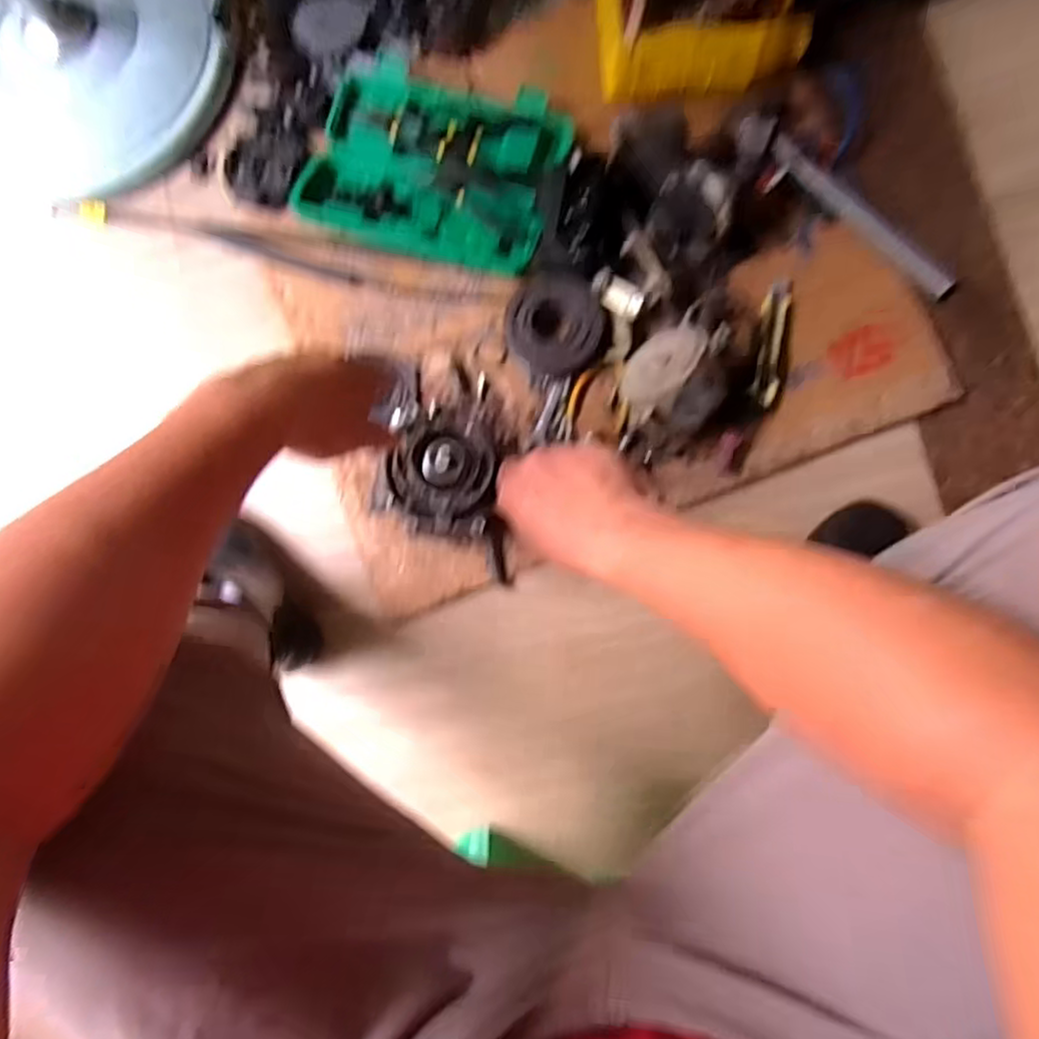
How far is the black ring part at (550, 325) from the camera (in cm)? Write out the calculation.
Edges: (556, 271), (556, 380)
Physical span ≈ 12.4 cm
Span in pixels = 380 - 271 = 109 px
Focal length ≈ 660 px
Depth = focal length * physical span / span in pixels = 660 * 12.4 / 109 = 75.1 cm
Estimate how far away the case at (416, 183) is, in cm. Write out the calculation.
Edges: (301, 170), (555, 228)
Physical span ≈ 31.4 cm
Span in pixels = sqrt((555 - 301)^2 + (228 - 170)^2) = 261 px
Depth = focal length * physical span / span in pixels = 660 * 31.4 / 261 = 79.4 cm
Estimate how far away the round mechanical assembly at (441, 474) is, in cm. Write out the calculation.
Edges: (450, 410), (418, 531)
Physical span ≈ 11.4 cm
Span in pixels = sqrt((450 - 418)^2 + (531 - 410)^2) = 125 px
Depth = focal length * physical span / span in pixels = 660 * 11.4 / 125 = 60.2 cm
